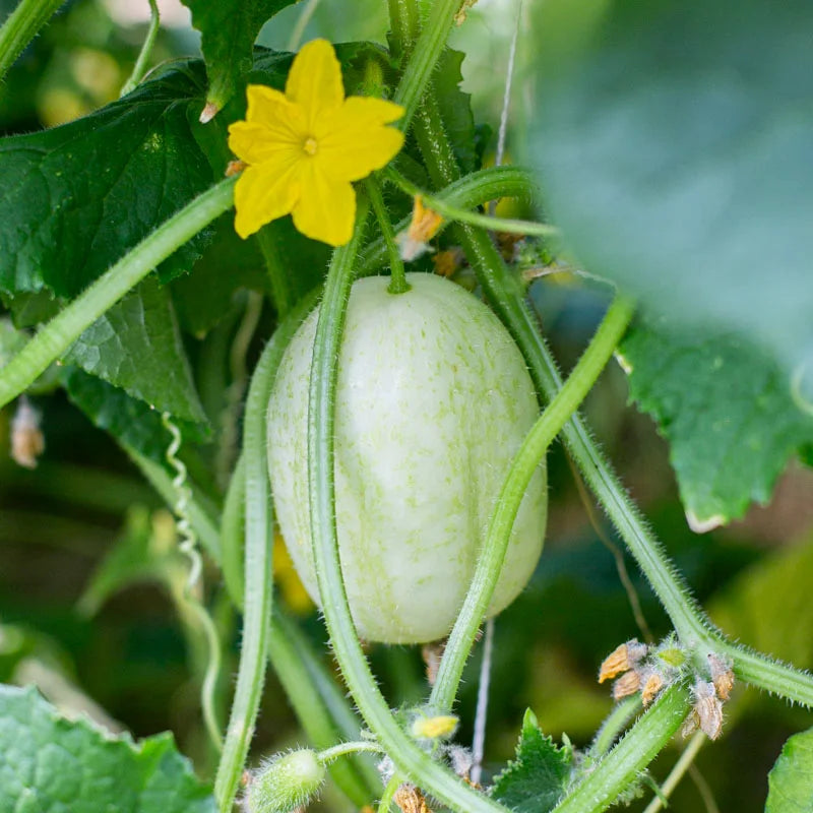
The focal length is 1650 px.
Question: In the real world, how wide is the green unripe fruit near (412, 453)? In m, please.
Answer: About 0.064 meters, judging by the image.

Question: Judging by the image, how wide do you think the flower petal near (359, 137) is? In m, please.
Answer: Maybe 0.016 meters.

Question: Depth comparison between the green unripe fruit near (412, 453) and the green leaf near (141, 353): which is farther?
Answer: I'd go with the green leaf.

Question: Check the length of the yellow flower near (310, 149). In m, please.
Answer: Roughly 0.045 meters.

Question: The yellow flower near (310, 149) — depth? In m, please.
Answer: 0.361 meters from the camera.

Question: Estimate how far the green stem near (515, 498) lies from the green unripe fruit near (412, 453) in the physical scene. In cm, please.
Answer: It's about 2.7 centimeters.

